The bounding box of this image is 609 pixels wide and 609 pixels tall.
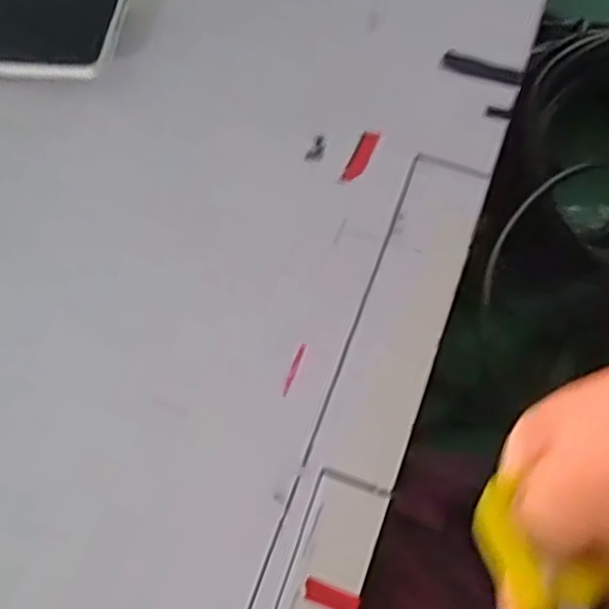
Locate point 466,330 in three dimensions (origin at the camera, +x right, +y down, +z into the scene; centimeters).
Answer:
(24.0, 3.8, 107.2)

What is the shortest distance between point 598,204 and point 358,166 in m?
0.871

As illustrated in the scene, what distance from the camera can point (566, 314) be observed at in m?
1.045

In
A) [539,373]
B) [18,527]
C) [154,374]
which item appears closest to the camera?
[18,527]

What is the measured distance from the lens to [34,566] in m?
0.517

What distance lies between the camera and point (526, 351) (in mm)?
1058

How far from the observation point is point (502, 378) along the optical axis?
1054 mm

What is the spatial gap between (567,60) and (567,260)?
0.331 m

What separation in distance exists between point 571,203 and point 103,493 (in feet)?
2.958

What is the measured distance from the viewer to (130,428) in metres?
0.568

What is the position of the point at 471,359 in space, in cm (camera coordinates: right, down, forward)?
(24.6, 8.1, 106.8)

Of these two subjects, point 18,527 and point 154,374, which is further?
point 154,374

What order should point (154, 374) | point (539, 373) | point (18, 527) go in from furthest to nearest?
point (539, 373)
point (154, 374)
point (18, 527)

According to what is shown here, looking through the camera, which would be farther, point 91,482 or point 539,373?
point 539,373

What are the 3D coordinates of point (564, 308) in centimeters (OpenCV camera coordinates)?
(37.6, 0.6, 104.4)

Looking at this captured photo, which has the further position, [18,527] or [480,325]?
[480,325]

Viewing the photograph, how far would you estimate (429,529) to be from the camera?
1.373 feet

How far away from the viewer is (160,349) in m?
0.580

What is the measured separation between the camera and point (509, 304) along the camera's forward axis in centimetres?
106.2

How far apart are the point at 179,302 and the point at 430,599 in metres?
0.296

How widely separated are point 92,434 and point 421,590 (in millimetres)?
286

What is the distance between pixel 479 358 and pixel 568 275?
6.82 inches

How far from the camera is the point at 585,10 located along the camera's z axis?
1461mm
